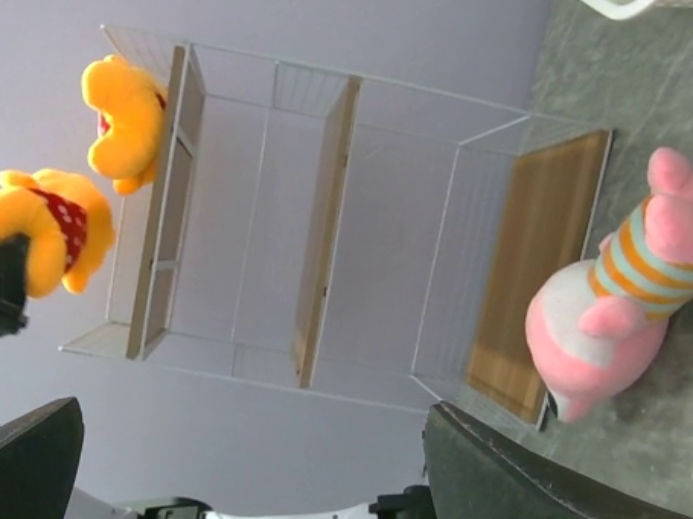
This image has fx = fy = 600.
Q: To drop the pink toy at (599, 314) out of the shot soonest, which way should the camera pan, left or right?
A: left
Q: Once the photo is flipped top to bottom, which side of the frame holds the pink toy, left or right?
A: right
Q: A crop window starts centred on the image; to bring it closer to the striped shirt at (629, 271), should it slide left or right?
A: right
